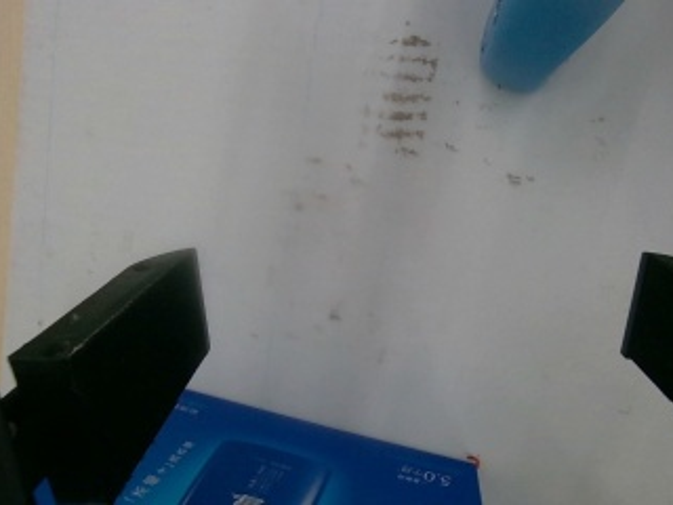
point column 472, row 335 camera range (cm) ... 29
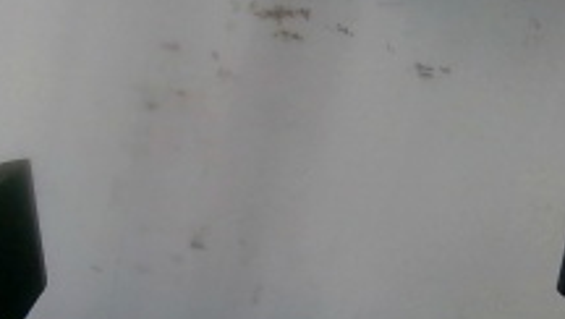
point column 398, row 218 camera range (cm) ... 29
